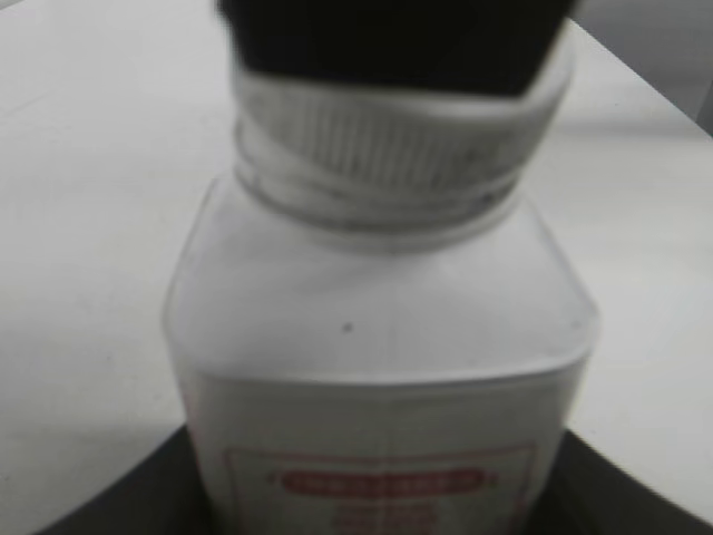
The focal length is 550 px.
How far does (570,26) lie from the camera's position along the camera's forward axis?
53.9 centimetres

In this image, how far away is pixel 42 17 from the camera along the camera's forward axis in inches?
20.47

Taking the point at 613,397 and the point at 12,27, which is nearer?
the point at 613,397

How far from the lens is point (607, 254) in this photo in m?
0.25

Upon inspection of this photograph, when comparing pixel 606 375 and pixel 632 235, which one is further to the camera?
pixel 632 235

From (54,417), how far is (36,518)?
33 mm

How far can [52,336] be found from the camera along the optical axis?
0.628 ft

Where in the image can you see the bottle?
(380, 368)

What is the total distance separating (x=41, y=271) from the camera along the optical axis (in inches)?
8.70

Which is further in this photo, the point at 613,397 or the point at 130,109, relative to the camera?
the point at 130,109

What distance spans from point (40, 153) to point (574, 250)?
0.932 feet

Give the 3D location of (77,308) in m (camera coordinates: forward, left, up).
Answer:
(0.204, 0.103, -0.022)

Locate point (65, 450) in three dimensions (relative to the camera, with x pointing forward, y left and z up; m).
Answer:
(0.154, 0.081, -0.056)

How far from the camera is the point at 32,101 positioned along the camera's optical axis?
363 mm

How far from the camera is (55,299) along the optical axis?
20.7 centimetres

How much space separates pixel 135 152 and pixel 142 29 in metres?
0.25

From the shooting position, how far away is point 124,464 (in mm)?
151

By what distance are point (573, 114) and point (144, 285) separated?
0.992 ft
